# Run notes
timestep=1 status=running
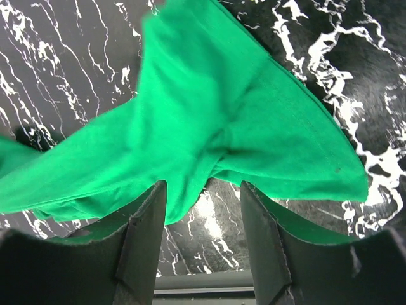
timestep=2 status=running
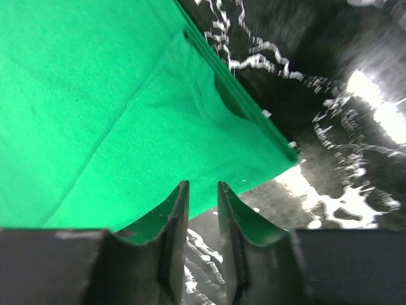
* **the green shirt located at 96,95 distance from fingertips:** 129 millimetres
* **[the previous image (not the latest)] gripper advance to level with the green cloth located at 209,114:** 112 millimetres
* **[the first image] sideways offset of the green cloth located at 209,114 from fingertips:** 6 millimetres right
